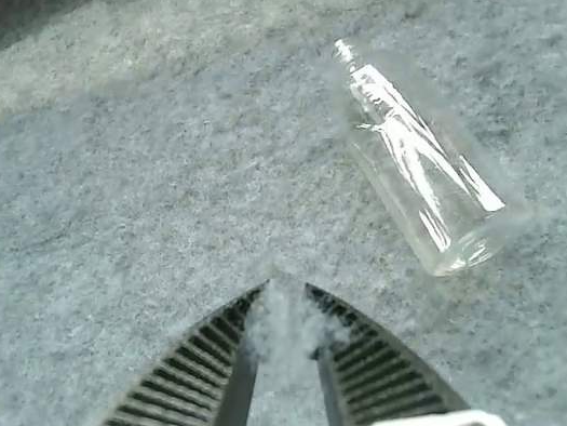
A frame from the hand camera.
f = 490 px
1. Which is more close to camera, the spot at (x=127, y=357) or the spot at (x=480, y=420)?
spot at (x=480, y=420)
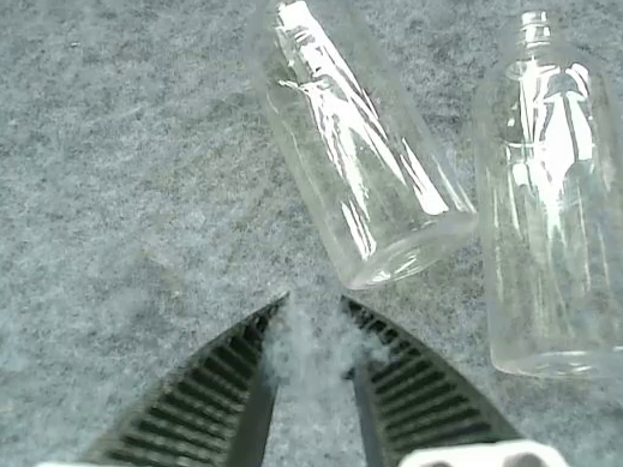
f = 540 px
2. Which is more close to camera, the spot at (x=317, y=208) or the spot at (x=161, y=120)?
spot at (x=317, y=208)
